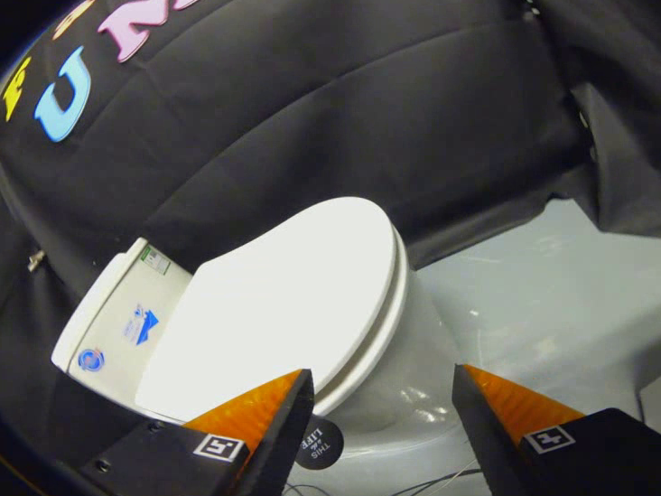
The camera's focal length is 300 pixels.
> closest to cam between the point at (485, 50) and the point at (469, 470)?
point at (469, 470)
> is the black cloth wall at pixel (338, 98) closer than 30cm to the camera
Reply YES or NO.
NO
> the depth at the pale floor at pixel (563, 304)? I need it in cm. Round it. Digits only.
47
